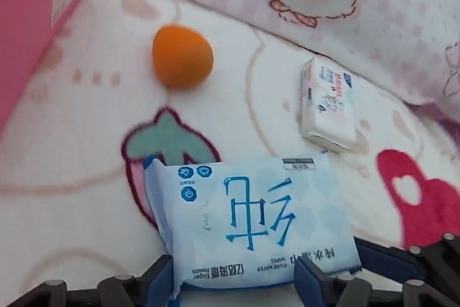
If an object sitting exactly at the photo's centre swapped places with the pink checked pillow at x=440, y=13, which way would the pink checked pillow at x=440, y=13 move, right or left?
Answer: left
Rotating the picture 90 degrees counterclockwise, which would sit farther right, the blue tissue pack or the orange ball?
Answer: the blue tissue pack
